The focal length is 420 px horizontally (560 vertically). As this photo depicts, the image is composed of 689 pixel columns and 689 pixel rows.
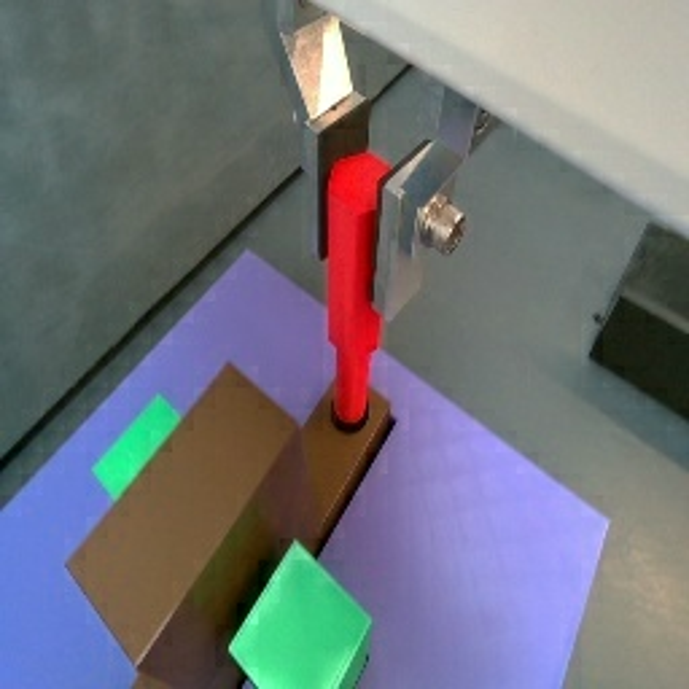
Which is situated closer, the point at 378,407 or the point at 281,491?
the point at 281,491

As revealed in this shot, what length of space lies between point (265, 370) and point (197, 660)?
0.411 ft

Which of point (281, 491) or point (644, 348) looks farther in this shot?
point (644, 348)

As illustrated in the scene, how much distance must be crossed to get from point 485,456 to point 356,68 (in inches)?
13.88

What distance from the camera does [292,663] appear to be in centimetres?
11.7

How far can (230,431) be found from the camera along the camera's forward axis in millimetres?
122

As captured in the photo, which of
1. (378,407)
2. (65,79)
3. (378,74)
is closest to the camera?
(378,407)

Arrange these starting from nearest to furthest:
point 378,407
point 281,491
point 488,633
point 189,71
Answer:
point 281,491 < point 488,633 < point 378,407 < point 189,71

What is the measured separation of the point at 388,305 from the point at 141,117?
10.76 inches

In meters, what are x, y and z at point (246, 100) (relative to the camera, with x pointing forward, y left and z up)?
(0.368, 0.079, 0.162)

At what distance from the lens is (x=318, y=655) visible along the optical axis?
0.12 m

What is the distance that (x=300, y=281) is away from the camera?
0.34 m

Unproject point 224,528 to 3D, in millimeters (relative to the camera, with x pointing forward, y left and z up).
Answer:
(109, 29, -35)

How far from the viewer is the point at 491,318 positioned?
0.31 m

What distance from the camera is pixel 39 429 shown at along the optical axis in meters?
0.28

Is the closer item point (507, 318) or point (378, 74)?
point (507, 318)

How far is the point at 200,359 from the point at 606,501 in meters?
0.24

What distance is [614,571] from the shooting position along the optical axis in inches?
8.96

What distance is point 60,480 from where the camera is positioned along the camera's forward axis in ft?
0.67

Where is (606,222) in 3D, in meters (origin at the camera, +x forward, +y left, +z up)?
(0.358, -0.232, 0.081)

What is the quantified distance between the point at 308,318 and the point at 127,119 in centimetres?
19.3

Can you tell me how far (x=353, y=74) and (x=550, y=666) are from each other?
16.37 inches

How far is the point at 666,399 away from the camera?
0.27m
